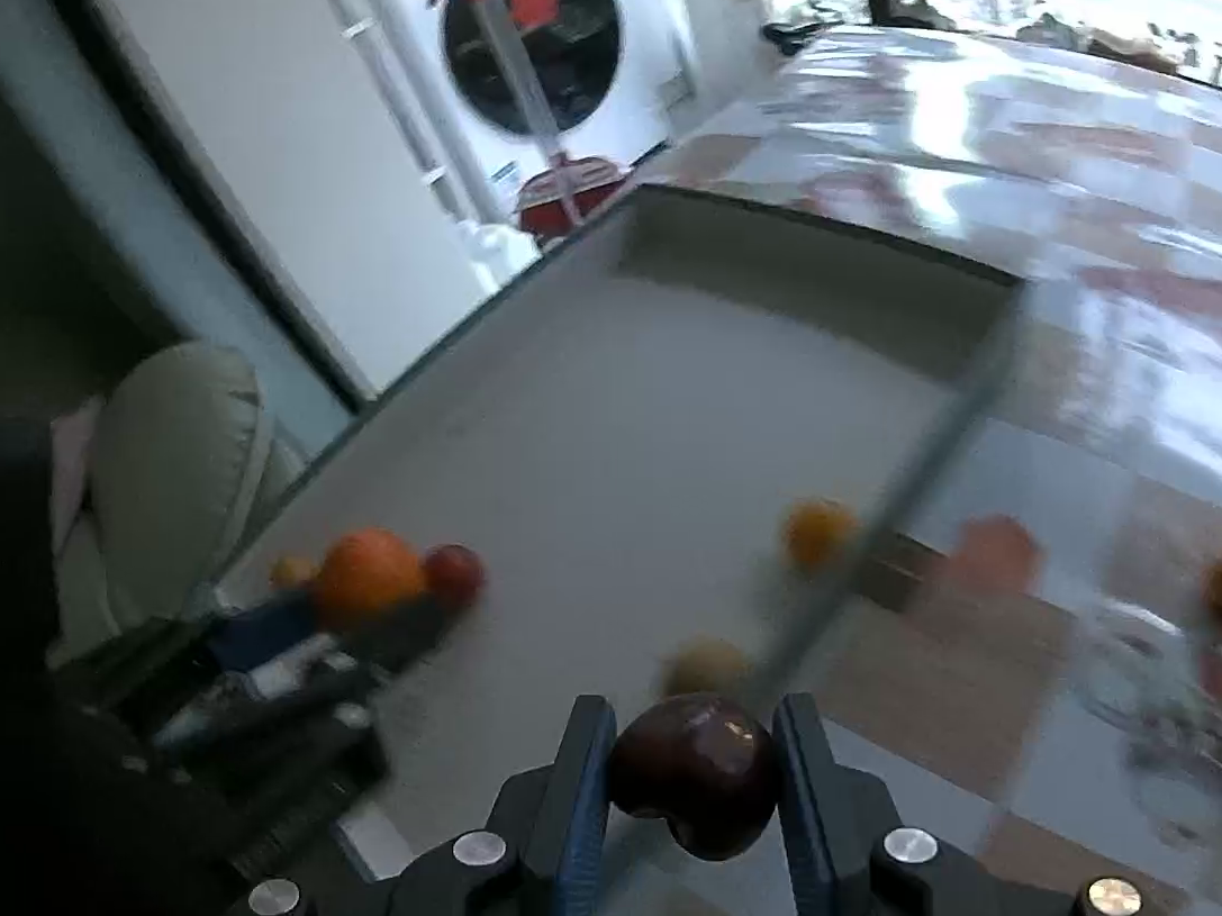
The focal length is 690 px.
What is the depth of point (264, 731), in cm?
13.5
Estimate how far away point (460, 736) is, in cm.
21.4
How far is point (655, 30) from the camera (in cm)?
151.1
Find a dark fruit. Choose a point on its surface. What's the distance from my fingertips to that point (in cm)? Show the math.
Where the fingertips would meet: at (695, 736), depth ≈ 12.9 cm
Dark fruit: at (691, 762), depth ≈ 10.0 cm
Ahead = object depth - fingertip depth = 10.0 - 12.9 = -2.9 cm
Right of the fingertips ≈ -0.1 cm
Down from the fingertips ≈ -0.4 cm
Straight-line distance = sqrt(ahead^2 + right^2 + down^2) = sqrt((-2.9)^2 + (-0.1)^2 + (-0.4)^2) = 2.9 cm
